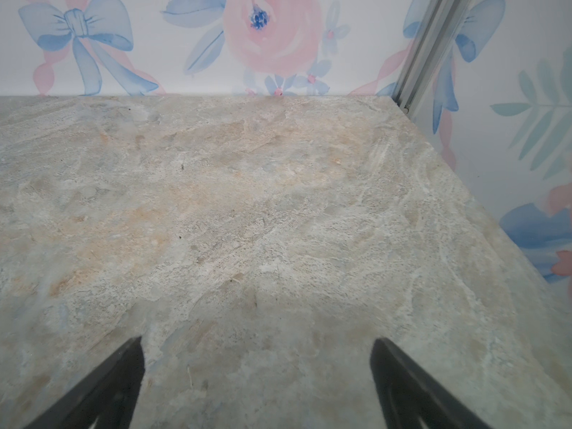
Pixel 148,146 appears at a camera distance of 27 cm.
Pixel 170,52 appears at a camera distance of 35 cm.
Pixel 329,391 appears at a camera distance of 15 cm.
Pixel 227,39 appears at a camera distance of 35 cm.
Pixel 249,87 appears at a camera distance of 40 cm.
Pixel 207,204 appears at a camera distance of 23 cm.
